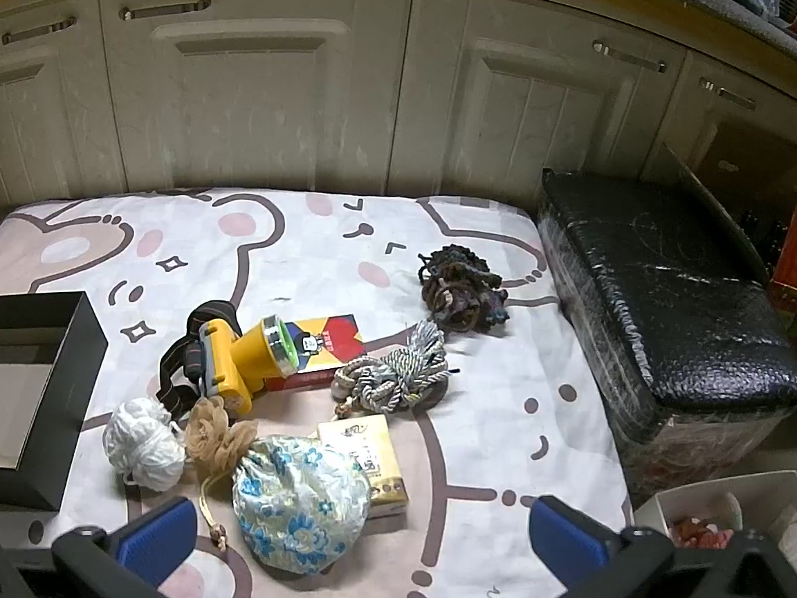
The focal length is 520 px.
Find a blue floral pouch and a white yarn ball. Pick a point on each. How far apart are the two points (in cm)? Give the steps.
Blue floral pouch: pixel (300, 494), depth ≈ 33.3 cm
White yarn ball: pixel (142, 444), depth ≈ 34.0 cm
Offset across the image ≈ 11.9 cm
Depth offset = 34.0 - 33.3 = 0.7 cm
Distance = √(offset across the image² + depth offset²) = √(11.9² + 0.7²) = 11.9 cm
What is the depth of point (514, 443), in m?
0.426
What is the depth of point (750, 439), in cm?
44.3
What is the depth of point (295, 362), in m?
0.406
